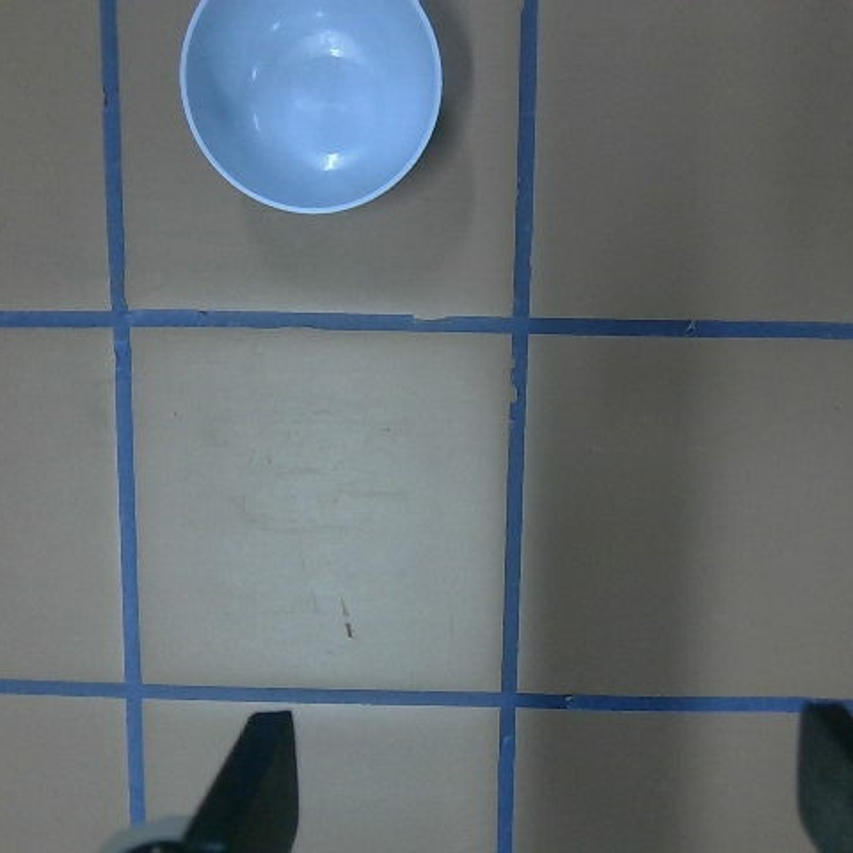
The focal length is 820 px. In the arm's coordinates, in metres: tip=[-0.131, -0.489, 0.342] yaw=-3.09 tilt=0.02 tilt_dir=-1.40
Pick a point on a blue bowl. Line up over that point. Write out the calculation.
Blue bowl: at (310, 98)
Spot straight below the gripper: (503, 469)
Error right in the image ≈ -0.107 m
Error up in the image ≈ 0.219 m
Image right, in the arm's axes = (cos(yaw), sin(yaw)) = (cos(-3.09), sin(-3.09)) = (-0.999, -0.052)
Image up, in the arm's axes = (-sin(yaw), cos(yaw)) = (0.052, -0.999)
Move = error right · image right + error up · image up = -0.107 · (-0.999, -0.052) + 0.219 · (0.052, -0.999) = (0.118, -0.213) m
Goal = tip + move = (-0.131, -0.489) + (0.118, -0.213) = (-0.013, -0.702) m
Distance to move = √(0.118² + (-0.213)²) = 0.244 m
Lined up before the move (within 0.02 m)? 0.244 ≥ 0.02, so no
